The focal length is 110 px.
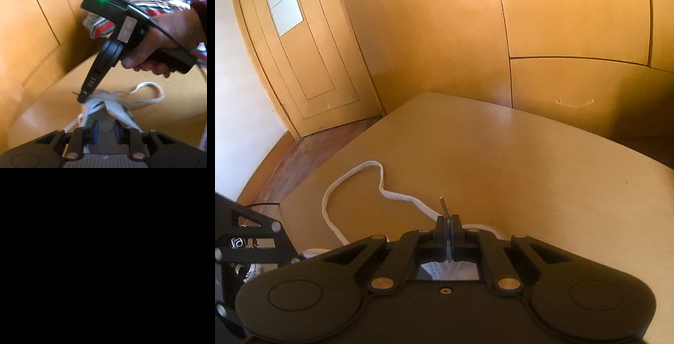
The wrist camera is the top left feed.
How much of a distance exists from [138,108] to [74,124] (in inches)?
6.43

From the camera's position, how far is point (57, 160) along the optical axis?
0.052m

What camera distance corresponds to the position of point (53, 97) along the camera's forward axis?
15.48 inches

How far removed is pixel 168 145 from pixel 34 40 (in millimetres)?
712

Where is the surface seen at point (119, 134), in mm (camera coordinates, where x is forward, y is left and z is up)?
(99, -15, -48)

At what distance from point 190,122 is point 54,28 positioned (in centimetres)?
88.8

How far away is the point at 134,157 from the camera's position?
0.185 ft

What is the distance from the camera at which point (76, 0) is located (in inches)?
39.56

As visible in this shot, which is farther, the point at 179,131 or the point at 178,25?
the point at 179,131

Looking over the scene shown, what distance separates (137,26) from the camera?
0.405 feet

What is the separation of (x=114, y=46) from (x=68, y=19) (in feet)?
3.181

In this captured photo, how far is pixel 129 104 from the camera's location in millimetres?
264

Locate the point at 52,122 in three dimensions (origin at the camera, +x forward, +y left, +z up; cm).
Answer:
(29.9, 15.0, -10.9)

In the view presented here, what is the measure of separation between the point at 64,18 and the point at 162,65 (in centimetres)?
95.1

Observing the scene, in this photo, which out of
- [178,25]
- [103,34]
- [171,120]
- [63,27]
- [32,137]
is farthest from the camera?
[63,27]

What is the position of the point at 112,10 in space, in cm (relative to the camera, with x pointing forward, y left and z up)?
(12.8, -1.1, 9.7)

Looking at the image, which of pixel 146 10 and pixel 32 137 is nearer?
pixel 32 137

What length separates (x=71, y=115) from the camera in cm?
29.9

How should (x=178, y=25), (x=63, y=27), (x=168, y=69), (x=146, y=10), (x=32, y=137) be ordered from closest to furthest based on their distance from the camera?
1. (x=178, y=25)
2. (x=168, y=69)
3. (x=32, y=137)
4. (x=146, y=10)
5. (x=63, y=27)

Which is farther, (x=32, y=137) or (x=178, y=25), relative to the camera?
(x=32, y=137)

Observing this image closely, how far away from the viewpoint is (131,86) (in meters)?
0.313

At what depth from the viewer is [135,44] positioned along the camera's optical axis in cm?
13.8

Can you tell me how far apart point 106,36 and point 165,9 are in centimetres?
28.3
